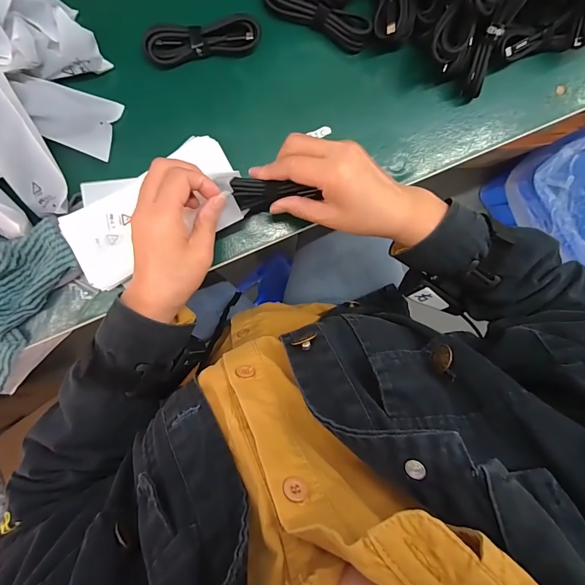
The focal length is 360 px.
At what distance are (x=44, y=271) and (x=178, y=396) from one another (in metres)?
0.200

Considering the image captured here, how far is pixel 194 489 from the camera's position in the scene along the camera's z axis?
0.200m

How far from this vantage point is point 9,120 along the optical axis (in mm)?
306

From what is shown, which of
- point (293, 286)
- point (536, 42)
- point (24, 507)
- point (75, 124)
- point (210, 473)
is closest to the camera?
point (210, 473)

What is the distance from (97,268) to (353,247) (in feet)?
1.086

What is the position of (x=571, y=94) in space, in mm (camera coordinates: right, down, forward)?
(297, -212, 393)

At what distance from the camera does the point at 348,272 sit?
0.501 meters

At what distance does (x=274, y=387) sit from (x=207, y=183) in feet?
0.588

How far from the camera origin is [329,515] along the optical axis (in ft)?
0.561

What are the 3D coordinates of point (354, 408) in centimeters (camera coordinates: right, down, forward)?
(3.5, 6.6, 20.6)

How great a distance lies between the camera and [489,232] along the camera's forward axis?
32.3 cm

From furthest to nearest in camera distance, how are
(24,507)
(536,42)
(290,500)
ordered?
(536,42) > (24,507) > (290,500)

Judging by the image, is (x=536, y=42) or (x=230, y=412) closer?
(x=230, y=412)

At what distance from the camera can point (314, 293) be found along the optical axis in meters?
0.508

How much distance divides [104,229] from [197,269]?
12.4cm

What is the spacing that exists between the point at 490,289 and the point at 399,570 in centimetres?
27.0

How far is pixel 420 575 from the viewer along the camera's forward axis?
5.05 inches

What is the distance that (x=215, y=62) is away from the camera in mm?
373

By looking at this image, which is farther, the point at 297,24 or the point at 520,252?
the point at 297,24

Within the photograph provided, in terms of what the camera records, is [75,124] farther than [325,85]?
No

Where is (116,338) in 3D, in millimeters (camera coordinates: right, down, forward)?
(-146, 38, 294)

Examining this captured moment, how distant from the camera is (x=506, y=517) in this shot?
0.469 feet

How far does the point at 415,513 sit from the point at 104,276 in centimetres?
33.3
